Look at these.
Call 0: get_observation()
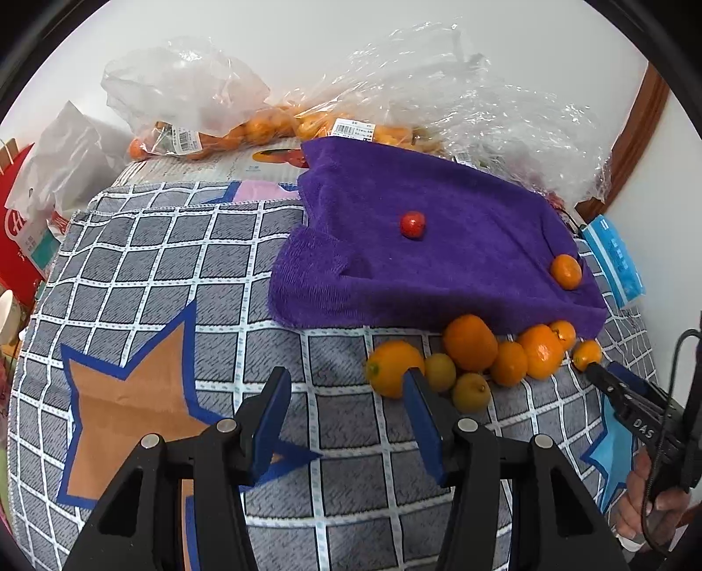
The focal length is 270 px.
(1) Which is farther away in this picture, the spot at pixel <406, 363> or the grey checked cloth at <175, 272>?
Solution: The grey checked cloth at <175, 272>
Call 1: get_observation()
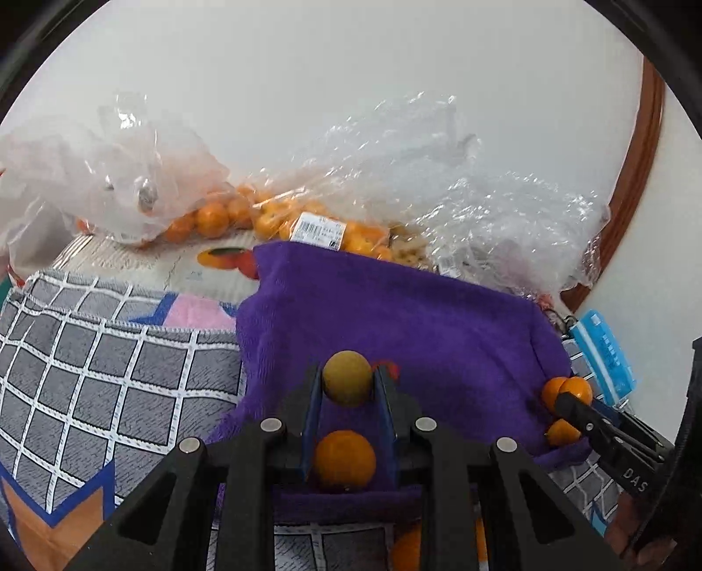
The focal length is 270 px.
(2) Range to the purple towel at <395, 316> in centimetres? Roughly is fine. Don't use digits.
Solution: Twenty-five centimetres
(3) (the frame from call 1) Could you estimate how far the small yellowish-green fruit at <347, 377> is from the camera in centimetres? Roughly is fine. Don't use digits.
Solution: Eleven centimetres
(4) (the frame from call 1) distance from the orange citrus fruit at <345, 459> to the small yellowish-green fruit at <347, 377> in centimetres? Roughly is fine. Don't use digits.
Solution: Four centimetres
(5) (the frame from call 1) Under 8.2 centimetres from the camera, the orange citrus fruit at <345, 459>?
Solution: No
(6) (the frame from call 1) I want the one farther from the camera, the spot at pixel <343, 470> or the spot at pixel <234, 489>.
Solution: The spot at pixel <343, 470>
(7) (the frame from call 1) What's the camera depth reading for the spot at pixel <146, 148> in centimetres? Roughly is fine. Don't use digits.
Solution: Thirteen centimetres
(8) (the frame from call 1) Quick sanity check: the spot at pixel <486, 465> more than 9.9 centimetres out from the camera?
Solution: No
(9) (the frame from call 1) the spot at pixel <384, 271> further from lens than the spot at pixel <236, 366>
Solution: Yes
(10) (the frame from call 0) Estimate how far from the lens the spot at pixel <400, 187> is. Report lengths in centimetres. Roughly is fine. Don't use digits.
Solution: Twenty-eight centimetres
